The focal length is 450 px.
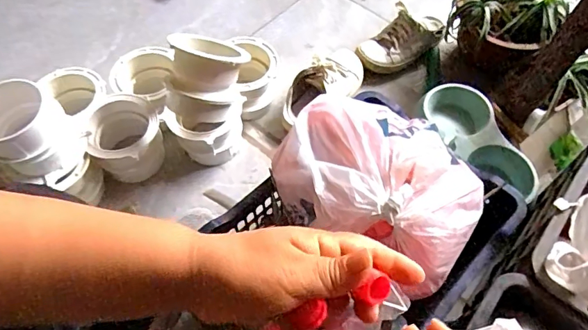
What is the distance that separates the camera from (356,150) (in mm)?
559

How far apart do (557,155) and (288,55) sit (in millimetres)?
624

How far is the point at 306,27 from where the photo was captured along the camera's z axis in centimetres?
109.6

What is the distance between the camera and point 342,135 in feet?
1.89

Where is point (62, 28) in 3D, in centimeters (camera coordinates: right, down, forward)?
(-58.6, -34.5, 113.5)

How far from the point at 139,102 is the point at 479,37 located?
696 millimetres

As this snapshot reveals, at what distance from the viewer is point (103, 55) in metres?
1.09

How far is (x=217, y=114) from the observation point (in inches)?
31.48

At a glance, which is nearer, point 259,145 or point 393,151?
point 393,151

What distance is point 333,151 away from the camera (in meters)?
0.61

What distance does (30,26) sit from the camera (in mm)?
1161

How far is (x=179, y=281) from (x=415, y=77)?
893 millimetres

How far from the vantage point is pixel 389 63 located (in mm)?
1038

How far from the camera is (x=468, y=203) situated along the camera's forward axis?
0.55m

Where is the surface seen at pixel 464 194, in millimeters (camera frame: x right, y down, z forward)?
(208, 36, 543)

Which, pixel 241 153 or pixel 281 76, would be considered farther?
pixel 281 76

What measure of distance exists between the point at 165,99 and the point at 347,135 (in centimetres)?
44.1

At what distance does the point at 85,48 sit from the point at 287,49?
50.6 cm

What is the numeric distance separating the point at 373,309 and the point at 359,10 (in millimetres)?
1011

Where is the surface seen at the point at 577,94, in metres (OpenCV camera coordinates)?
(0.585, -0.145, 0.910)

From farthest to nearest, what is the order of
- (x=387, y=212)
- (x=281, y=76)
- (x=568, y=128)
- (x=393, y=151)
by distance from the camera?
(x=281, y=76)
(x=568, y=128)
(x=393, y=151)
(x=387, y=212)

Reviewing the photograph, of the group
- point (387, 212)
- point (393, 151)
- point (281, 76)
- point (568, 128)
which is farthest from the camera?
point (281, 76)
